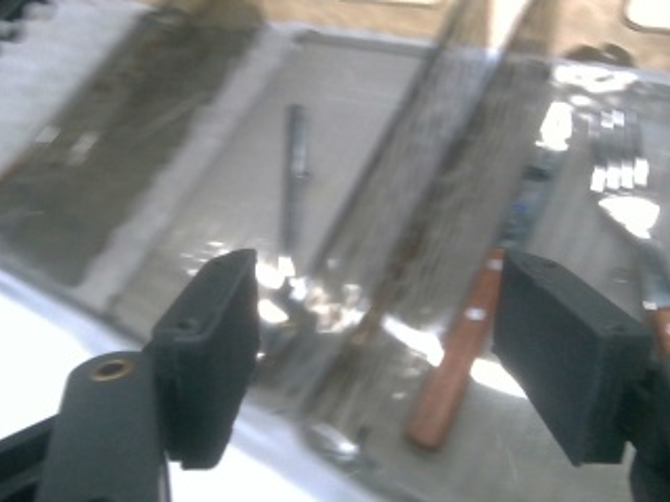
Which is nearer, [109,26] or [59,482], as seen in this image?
[59,482]

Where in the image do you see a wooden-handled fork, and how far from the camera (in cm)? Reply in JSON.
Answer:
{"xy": [639, 222], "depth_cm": 22.0}

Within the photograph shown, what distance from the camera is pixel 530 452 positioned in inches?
7.35

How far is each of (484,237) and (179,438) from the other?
0.650 ft

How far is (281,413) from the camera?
0.721 feet

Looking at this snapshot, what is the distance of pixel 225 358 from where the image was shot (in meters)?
0.076

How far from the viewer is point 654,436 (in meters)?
0.064

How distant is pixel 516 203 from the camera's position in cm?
24.1

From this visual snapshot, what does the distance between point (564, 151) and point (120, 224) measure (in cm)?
27.9

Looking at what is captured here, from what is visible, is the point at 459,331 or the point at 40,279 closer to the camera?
the point at 459,331

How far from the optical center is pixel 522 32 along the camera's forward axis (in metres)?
0.204

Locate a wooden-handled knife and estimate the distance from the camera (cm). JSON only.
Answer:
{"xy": [467, 346], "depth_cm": 21.1}

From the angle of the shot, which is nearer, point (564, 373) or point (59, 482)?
point (59, 482)

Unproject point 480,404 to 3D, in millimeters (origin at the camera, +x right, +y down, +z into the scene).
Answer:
(64, 68, 200)

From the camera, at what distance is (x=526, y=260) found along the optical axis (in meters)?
0.093

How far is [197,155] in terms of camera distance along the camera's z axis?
0.317m

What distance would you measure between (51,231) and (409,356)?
26.5cm

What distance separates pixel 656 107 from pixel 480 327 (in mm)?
162

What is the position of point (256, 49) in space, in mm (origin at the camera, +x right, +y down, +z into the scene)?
(-62, -160, 360)
